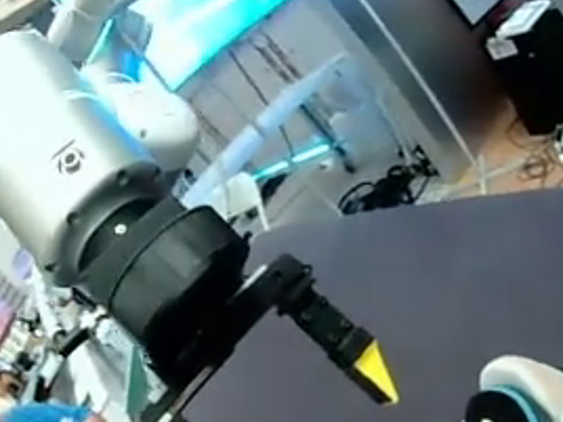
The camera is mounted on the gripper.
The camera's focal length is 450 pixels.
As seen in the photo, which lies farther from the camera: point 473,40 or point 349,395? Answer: Point 473,40.
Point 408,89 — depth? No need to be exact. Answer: 6 ft.
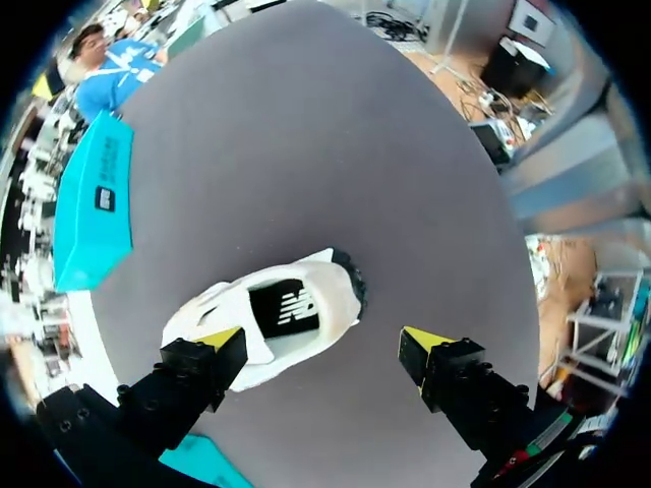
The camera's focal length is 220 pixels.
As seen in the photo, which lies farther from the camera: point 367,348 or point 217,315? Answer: Point 367,348.
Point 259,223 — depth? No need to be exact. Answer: 1 ft.
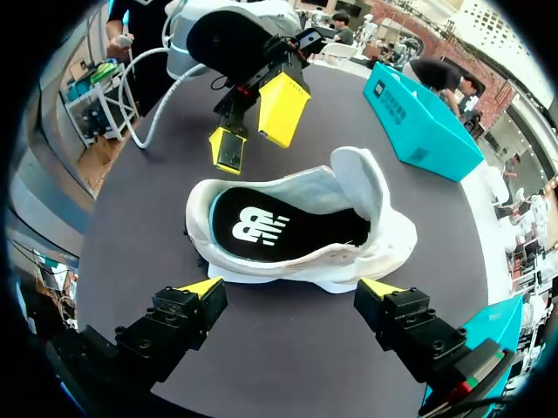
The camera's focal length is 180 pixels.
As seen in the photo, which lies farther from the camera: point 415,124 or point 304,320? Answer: Point 415,124.
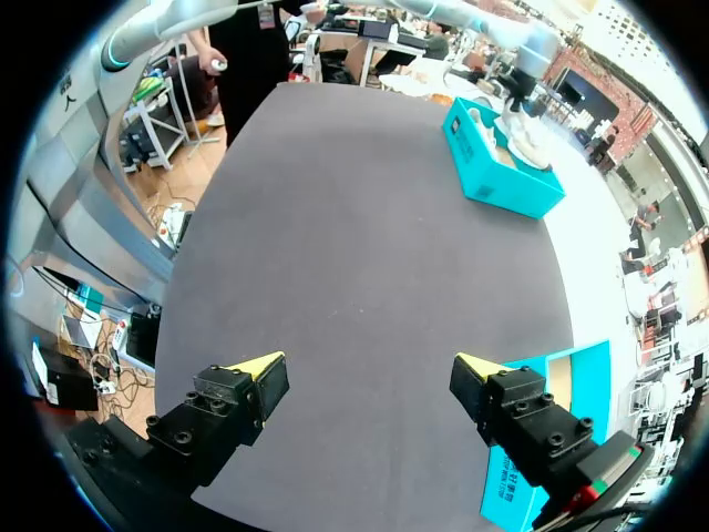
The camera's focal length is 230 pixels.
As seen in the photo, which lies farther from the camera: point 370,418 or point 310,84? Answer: Point 310,84.
